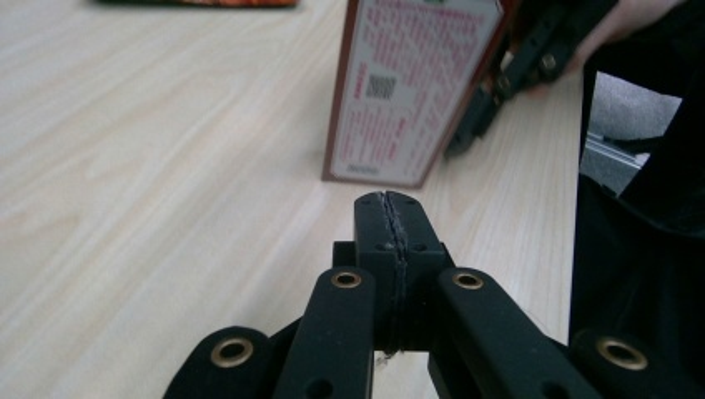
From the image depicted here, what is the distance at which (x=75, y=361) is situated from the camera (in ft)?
0.457

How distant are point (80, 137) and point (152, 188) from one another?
0.056 m

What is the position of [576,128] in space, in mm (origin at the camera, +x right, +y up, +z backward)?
(166, 53, -266)

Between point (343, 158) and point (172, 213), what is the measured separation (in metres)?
0.091

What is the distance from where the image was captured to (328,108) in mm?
239

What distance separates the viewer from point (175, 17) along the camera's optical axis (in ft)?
0.892

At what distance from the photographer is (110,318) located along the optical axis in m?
0.150

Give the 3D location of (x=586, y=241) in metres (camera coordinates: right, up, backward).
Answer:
(0.193, -0.035, -0.296)

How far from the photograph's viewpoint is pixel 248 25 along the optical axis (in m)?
0.279

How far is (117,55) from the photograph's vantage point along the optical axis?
0.785ft

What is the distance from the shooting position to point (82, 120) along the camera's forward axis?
0.671 feet

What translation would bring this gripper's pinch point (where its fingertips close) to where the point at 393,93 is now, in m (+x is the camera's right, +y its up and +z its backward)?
(0.008, 0.054, -0.044)

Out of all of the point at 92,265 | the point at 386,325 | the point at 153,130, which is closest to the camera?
the point at 386,325

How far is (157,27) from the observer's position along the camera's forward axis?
262mm

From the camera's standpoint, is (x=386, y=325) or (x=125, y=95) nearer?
(x=386, y=325)

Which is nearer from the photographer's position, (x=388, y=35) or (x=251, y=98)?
(x=388, y=35)

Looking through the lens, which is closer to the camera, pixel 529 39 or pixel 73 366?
pixel 73 366

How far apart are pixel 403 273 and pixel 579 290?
0.255 metres

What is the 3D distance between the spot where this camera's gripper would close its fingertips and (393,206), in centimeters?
0.6

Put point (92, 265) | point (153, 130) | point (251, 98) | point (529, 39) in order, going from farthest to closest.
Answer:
point (251, 98) → point (153, 130) → point (529, 39) → point (92, 265)

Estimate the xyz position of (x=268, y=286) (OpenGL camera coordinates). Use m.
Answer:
(-0.039, -0.040, -0.167)

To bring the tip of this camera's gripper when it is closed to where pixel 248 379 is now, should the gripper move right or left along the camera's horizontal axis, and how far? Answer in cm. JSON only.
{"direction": "left", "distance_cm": 2.4}

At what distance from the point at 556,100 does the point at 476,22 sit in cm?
18.9

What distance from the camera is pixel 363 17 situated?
0.130 m

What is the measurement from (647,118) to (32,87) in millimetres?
1723

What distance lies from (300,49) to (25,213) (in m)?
0.195

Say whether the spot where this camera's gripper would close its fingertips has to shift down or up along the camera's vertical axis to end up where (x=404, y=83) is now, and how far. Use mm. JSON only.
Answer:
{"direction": "up", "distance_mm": 57}
